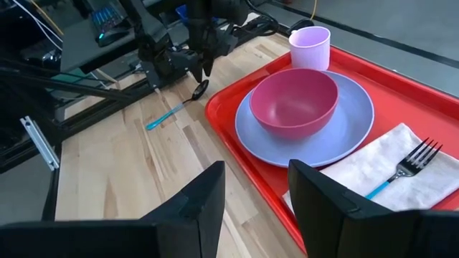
- If the gripper pulled the fork at [413, 163] sideways toward itself, which way would the fork at [413, 163] slide, left or right, from the camera's view?
= left
- Would a small move of the gripper to the camera's right take it farther from the fork at [413, 163]?
= no
